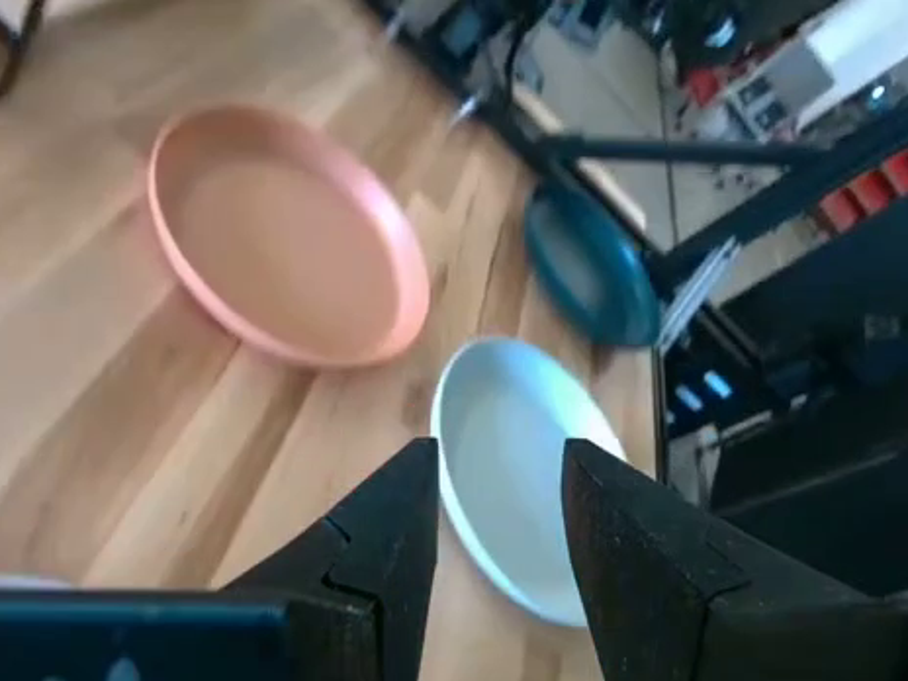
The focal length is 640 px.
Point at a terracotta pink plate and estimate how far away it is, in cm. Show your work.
Pixel: (286, 235)
Opposite edges: (161, 132), (407, 343)
Size in pixels = sqrt((407 - 161)**2 + (343 - 132)**2) = 324 px
Actual size ~ 18.6 cm
Distance = focal length * actual size / size in pixels = 640 * 18.6 / 324 = 36.7 cm
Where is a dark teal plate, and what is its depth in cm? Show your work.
Pixel: (584, 253)
Opposite edges: (538, 186), (638, 345)
Size in pixels = sqrt((638 - 538)**2 + (345 - 186)**2) = 188 px
Actual size ~ 19.4 cm
Distance = focal length * actual size / size in pixels = 640 * 19.4 / 188 = 66.0 cm
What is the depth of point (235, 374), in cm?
32.6
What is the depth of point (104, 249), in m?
0.309
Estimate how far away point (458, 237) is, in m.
0.539
